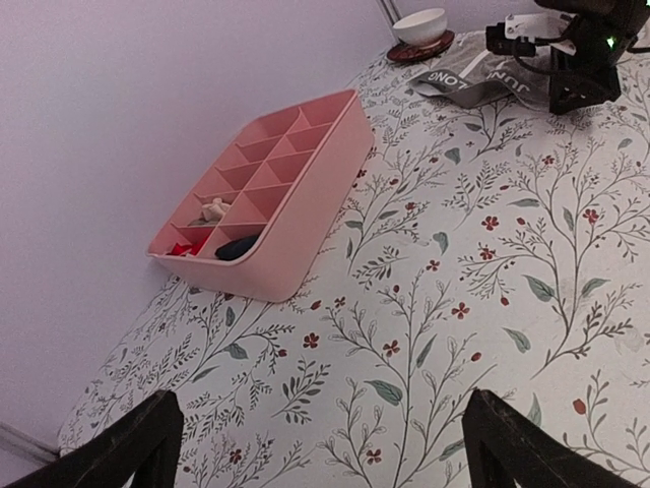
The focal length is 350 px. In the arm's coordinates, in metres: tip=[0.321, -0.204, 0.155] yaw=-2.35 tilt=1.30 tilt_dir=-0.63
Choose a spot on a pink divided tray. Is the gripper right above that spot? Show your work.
Pink divided tray: at (287, 165)
Where the gripper would land: (430, 469)
Gap right in the picture ≈ -0.102 m
Gap up in the picture ≈ 0.361 m
Picture right, in the arm's axes = (cos(yaw), sin(yaw)) = (cos(-2.35), sin(-2.35)) = (-0.703, -0.711)
Picture up, in the arm's axes = (-sin(yaw), cos(yaw)) = (0.711, -0.703)
Move = gap right × picture right + gap up × picture up = -0.102 × (-0.703, -0.711) + 0.361 × (0.711, -0.703) = (0.328, -0.181) m
Target = tip + move = (0.321, -0.204) + (0.328, -0.181) = (0.649, -0.385) m
Distance to move = √(0.328² + (-0.181)²) = 0.375 m
Lined up (within 0.02 m)? 0.375 ≥ 0.02, so no
